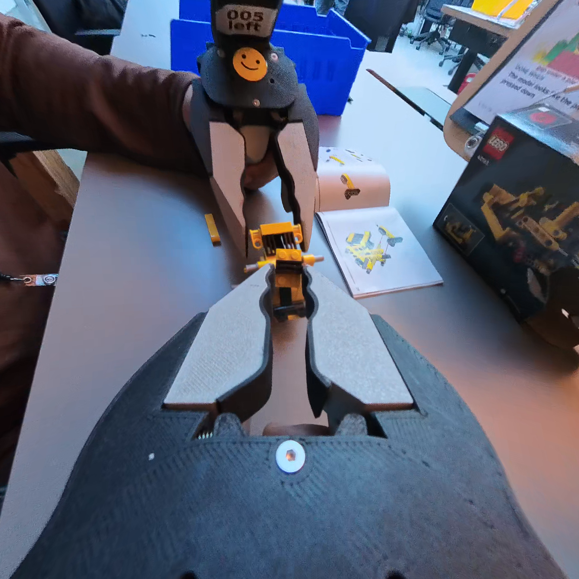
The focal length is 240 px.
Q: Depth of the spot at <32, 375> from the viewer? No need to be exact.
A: 25 centimetres
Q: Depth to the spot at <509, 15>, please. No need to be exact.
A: 146 centimetres
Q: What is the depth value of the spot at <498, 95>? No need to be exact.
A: 27 centimetres
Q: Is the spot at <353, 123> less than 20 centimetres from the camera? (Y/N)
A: N
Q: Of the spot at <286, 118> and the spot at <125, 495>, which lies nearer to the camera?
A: the spot at <125, 495>
